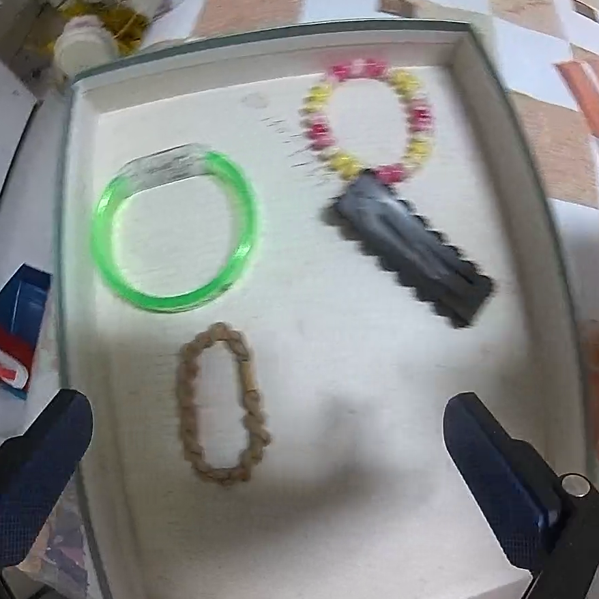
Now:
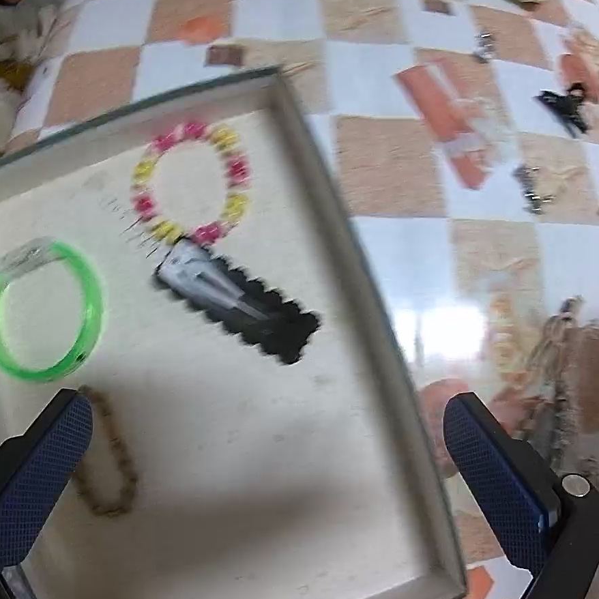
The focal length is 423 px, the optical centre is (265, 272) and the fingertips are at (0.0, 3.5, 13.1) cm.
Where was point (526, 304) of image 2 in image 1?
out of view
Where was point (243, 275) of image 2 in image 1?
[424, 224]
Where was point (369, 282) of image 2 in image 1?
[557, 256]
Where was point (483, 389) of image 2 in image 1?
out of view
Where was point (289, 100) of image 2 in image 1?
[482, 59]
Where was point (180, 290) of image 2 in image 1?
[358, 229]
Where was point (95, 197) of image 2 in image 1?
[256, 115]
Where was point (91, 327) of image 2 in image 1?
[242, 256]
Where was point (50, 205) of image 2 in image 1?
[200, 115]
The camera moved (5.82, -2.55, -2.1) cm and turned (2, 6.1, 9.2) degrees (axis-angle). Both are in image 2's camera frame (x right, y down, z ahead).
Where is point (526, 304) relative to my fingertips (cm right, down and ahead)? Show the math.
In image 1: out of view, so can't triangulate
Depth ≈ 20.8 cm
Right of the camera ≈ 14.9 cm
Down from the camera ≈ 1.8 cm
Offset = (right, down, depth) - fingertips = (14.9, 1.8, 20.8) - (0.0, 3.5, 13.1) = (14.9, -1.7, 7.7) cm
Between the fingers? no
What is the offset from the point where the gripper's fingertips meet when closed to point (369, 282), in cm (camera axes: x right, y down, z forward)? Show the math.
In image 1: (557, 256)
Lens distortion: too large to triangulate
Depth ≈ 17.9 cm
Right of the camera = (x - centre x) · depth / focal length = (369 - 265) · 17.9 / 423 = 4.4 cm
Down from the camera = (y - centre y) · depth / focal length = (282 - 272) · 17.9 / 423 = 0.4 cm
Offset = (right, down, depth) - fingertips = (4.4, 0.4, 17.9) - (0.0, 3.5, 13.1) = (4.4, -3.1, 4.8) cm
Between the fingers? no
